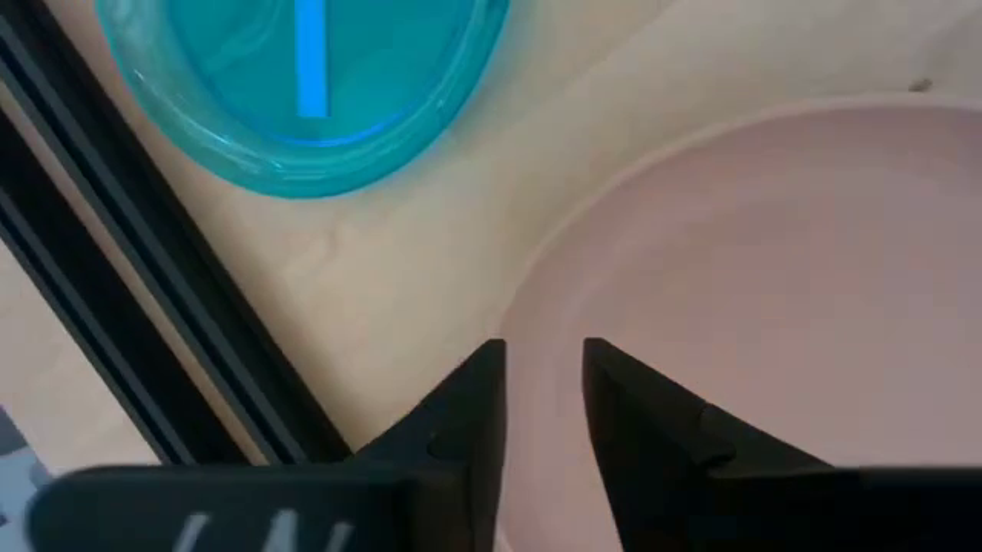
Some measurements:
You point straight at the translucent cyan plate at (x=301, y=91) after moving 7.7 cm left and 5.9 cm up.
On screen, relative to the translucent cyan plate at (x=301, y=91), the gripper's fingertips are lower.
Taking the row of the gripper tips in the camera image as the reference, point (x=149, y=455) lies below it.
